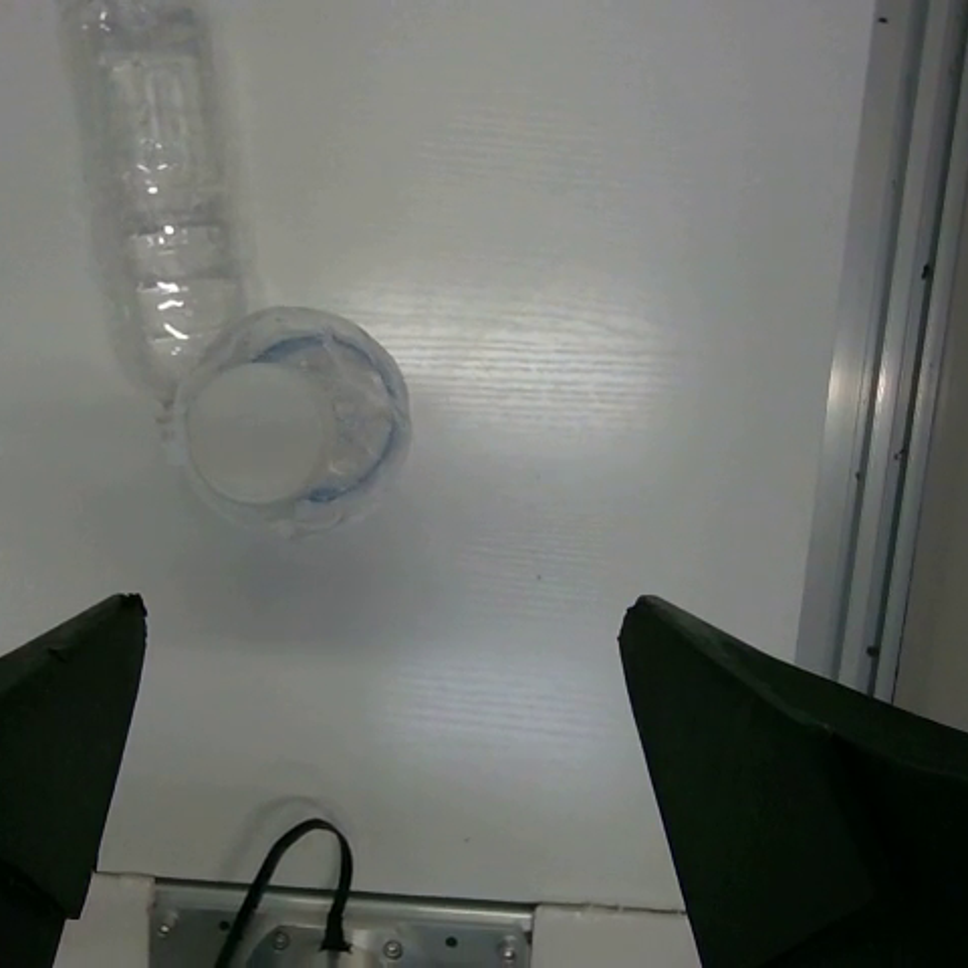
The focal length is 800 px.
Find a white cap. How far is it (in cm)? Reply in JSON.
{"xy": [257, 424], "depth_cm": 17.0}
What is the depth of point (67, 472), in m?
0.398
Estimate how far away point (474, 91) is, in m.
0.370
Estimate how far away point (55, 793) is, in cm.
10.7
